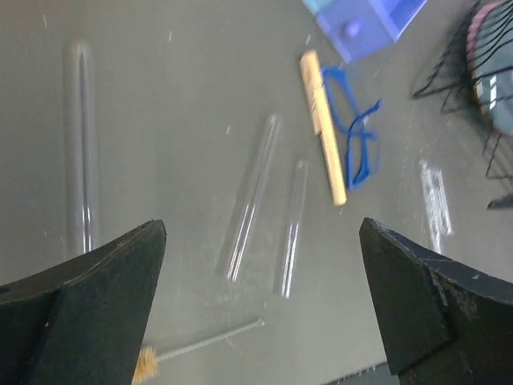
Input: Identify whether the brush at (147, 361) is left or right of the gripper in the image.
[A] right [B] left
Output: [B]
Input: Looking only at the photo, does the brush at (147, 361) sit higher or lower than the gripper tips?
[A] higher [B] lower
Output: [B]
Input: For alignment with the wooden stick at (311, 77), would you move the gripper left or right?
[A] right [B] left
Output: [A]
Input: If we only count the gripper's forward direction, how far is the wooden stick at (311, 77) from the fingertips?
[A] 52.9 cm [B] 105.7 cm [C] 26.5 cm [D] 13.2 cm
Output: [C]
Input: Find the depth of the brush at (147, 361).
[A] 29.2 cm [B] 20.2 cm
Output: [A]
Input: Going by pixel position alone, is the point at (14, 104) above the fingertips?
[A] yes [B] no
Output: [A]
